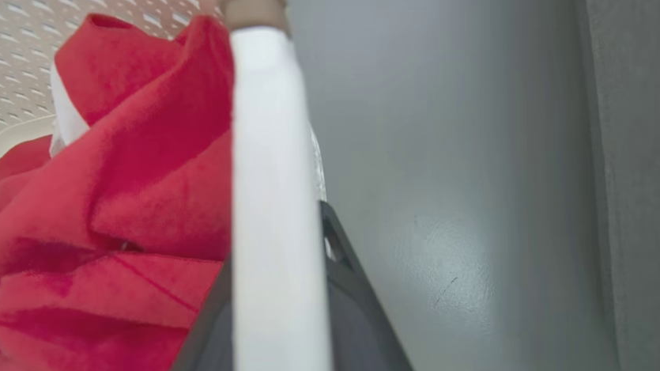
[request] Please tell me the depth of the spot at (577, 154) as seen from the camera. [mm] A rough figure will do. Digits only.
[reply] 355
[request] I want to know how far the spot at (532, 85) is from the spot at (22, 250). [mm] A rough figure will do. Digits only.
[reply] 400
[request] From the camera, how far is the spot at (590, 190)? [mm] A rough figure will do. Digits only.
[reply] 346
